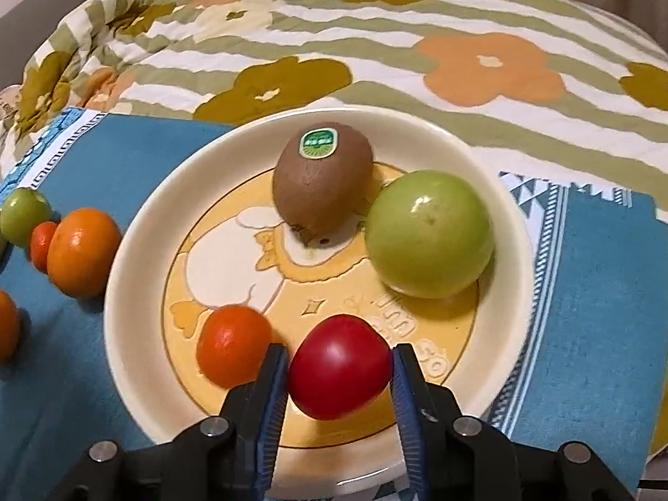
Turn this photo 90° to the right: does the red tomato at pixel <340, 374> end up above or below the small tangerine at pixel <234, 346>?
below

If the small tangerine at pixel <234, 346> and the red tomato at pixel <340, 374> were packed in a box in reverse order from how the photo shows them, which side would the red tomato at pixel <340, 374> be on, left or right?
left

